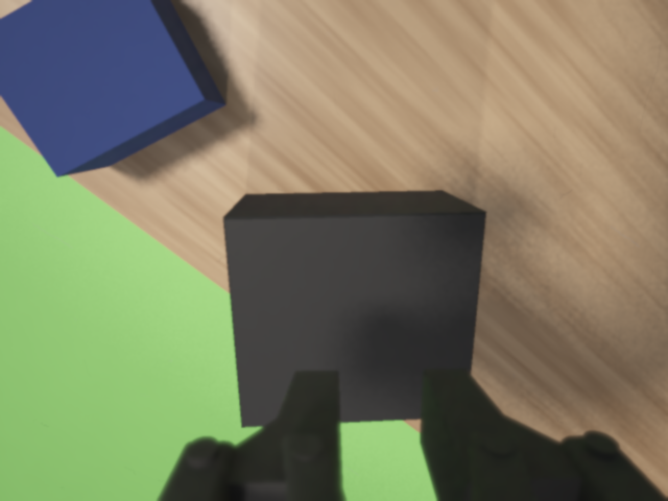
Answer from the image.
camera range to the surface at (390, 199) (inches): 6.5
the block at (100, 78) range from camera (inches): 5.3
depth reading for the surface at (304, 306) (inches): 5.8
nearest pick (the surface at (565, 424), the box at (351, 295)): box at (351, 295)
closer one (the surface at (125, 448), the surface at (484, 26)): surface at (484, 26)
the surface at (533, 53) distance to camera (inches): 6.9
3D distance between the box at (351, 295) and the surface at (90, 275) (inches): 5.0
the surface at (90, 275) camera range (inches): 7.6
